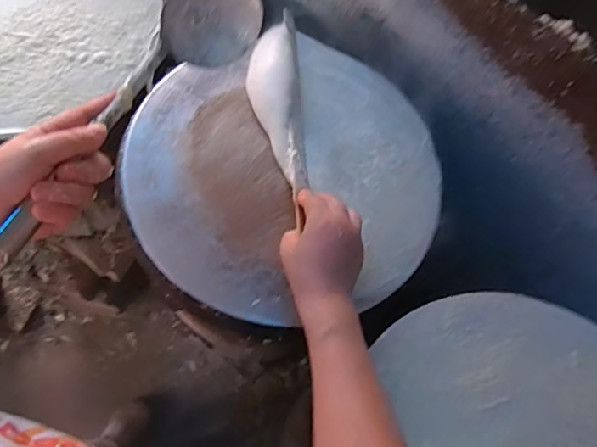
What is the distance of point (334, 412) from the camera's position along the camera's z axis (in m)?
0.406

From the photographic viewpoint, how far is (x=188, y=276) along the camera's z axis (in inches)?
20.80

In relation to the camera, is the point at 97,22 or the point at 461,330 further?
the point at 97,22

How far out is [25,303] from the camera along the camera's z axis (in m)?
1.299

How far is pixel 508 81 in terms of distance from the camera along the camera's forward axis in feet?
2.149

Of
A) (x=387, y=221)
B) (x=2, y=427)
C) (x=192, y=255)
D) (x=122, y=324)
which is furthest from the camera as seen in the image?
(x=122, y=324)

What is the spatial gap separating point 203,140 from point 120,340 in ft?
3.096

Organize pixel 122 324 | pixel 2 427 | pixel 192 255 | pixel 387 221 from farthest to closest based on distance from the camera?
pixel 122 324
pixel 387 221
pixel 192 255
pixel 2 427

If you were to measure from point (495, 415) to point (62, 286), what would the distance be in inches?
36.38

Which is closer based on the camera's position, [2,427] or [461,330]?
[2,427]

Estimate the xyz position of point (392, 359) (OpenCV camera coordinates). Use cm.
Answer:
(9.4, 14.1, 55.0)

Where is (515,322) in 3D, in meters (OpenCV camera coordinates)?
(0.231, 0.106, 0.591)

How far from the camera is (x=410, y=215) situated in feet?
1.971

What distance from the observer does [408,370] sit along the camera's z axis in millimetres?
547

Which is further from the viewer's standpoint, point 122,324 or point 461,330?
point 122,324

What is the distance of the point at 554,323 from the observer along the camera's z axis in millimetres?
601

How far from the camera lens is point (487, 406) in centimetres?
54.8

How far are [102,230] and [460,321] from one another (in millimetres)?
677

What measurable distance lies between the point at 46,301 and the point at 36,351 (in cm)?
15.7

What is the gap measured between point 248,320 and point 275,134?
0.216m

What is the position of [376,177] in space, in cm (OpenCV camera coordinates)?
(8.8, -5.7, 61.0)

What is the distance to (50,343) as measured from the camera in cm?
134.0

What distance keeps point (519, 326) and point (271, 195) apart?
1.004 feet
